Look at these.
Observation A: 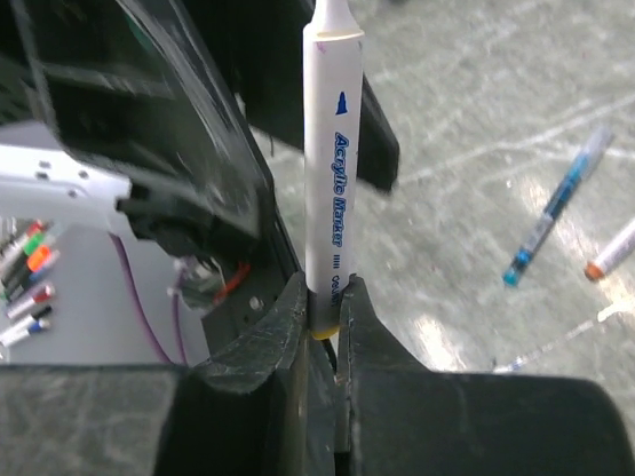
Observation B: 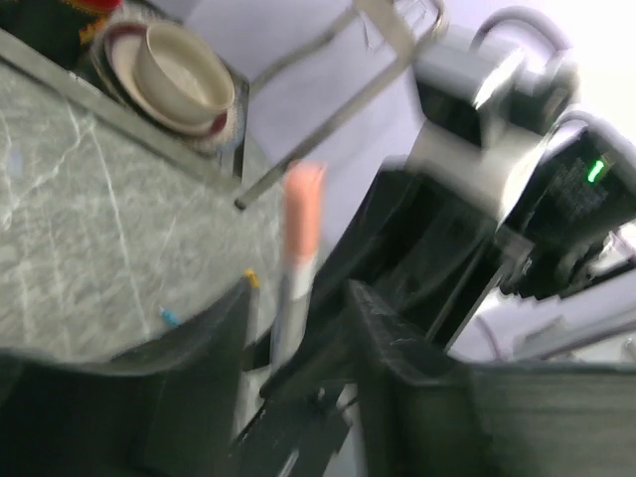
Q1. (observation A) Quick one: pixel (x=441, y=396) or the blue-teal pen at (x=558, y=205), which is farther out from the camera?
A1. blue-teal pen at (x=558, y=205)

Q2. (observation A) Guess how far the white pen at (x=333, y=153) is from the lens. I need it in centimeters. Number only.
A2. 10.1

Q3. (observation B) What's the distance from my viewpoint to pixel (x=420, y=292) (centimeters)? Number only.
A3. 16.6

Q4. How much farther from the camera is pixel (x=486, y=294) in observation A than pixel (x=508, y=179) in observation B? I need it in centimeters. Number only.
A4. 17.5

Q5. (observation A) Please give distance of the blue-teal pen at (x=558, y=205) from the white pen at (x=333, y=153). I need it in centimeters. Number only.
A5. 29.2

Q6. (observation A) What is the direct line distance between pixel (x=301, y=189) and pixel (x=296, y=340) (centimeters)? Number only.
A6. 40.7

